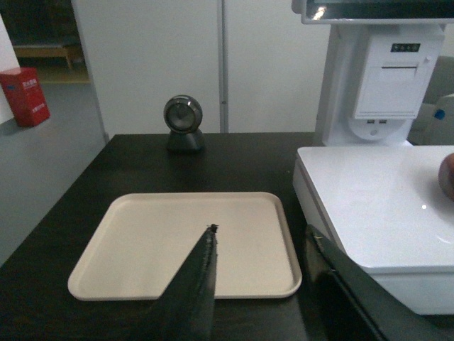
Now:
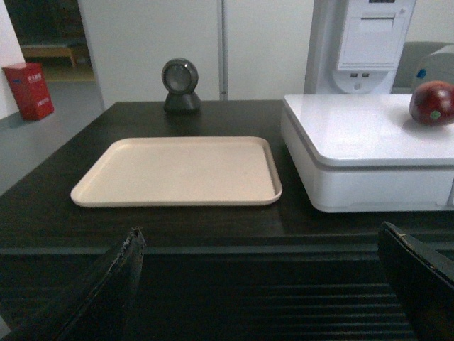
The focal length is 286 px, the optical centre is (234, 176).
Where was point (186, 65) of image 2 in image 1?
[189, 103]
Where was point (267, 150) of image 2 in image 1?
[279, 211]
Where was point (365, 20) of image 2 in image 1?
[386, 69]
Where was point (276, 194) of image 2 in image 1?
[295, 282]
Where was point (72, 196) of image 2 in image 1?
[69, 285]
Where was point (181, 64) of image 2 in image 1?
[184, 102]
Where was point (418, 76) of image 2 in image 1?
[436, 116]
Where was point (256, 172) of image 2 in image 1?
[270, 244]
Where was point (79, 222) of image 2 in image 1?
[77, 323]
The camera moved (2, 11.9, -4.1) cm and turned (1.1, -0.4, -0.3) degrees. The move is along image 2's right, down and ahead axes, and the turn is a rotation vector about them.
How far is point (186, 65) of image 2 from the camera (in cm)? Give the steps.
In image 1: (189, 103)
Lens distortion: small
With the camera's turn undone = (189, 103) rotated by (-1.1, 0.4, 0.3) degrees = (192, 109)
Disparity in y = 109 - 65 = 44 px
Pixels from centre = 109 - 176 = -67 px
Depth = (focal length · move down - pixels from centre · move ahead) / disparity = (286 · 11.9 - (-67) · (-4.1)) / 44 = (3403.4 - 274.7) / 44 = 3128.7 / 44 = 71.1 cm
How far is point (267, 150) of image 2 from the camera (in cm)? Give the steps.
In image 1: (279, 211)
Lens distortion: small
With the camera's turn undone = (279, 211) rotated by (-1.1, 0.4, 0.3) degrees = (281, 217)
Disparity in y = 217 - 150 = 67 px
Pixels from centre = 217 - 176 = 41 px
Depth = (focal length · move down - pixels from centre · move ahead) / disparity = (286 · 11.9 - 41 · (-4.1)) / 67 = (3403.4 - (-168.1)) / 67 = 3571.5 / 67 = 53.3 cm
